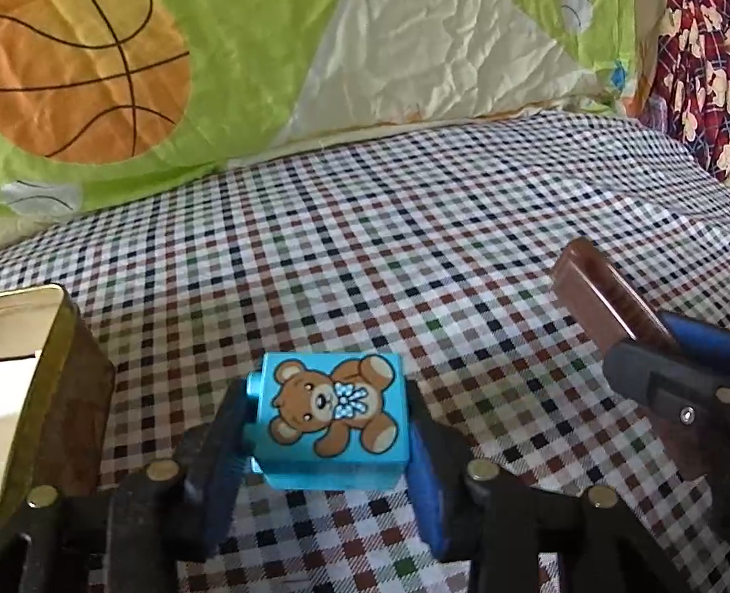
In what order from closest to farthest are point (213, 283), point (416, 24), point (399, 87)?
point (213, 283), point (416, 24), point (399, 87)

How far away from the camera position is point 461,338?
7.40 inches

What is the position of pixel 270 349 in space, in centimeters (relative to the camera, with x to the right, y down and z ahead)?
(-4.3, 2.4, 18.5)

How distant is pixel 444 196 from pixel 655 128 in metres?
0.520

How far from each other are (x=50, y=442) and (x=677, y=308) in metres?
0.310

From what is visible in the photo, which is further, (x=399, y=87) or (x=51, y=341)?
(x=399, y=87)

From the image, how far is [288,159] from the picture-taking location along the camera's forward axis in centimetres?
32.8

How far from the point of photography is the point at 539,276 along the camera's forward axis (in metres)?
0.218

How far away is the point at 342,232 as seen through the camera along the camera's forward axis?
0.821 feet

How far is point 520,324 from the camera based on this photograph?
192mm

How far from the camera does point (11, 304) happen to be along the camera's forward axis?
0.143 metres

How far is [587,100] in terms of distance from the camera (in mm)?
412

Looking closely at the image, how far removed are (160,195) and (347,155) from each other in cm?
15.9

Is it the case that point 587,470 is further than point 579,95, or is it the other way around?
point 579,95

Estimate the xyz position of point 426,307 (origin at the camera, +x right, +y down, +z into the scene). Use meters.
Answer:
(0.030, 0.006, 0.202)

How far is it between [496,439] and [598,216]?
20.2cm

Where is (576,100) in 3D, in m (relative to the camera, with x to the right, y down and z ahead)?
(0.257, -0.228, 0.405)

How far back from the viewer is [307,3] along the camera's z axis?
0.236 meters

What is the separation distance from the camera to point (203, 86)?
240mm

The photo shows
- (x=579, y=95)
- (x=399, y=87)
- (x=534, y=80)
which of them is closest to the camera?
(x=399, y=87)

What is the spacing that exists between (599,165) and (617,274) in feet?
0.808

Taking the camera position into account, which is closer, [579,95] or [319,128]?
[319,128]

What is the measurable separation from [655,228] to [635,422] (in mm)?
181
